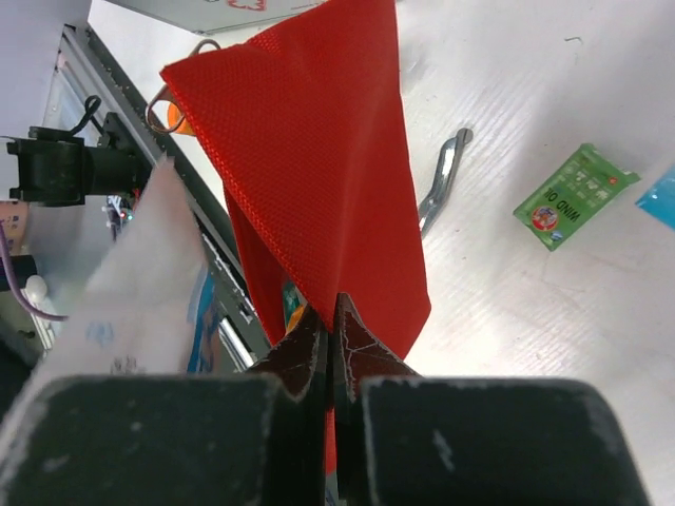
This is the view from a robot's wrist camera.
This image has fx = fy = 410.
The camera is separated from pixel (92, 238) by 26 inches.
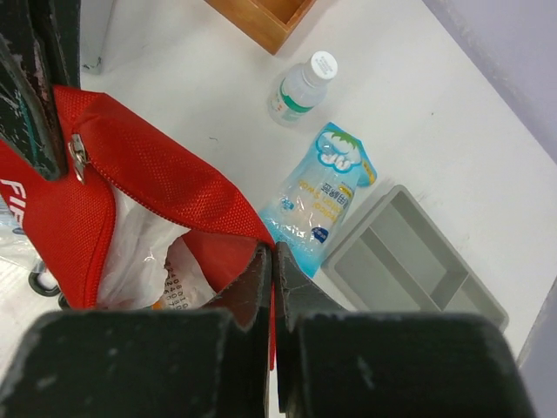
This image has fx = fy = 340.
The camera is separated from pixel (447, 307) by 16 inches.
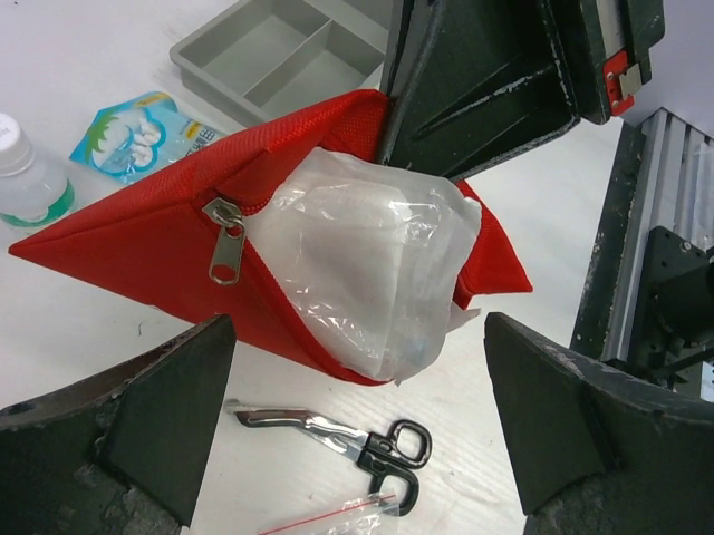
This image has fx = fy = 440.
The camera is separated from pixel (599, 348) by 16 inches.
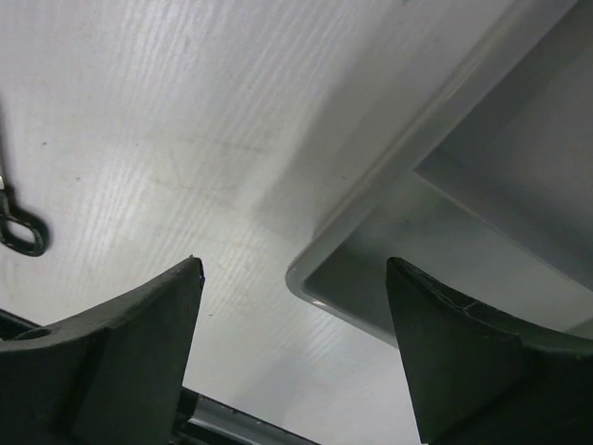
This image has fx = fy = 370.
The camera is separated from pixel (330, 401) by 11 inches.
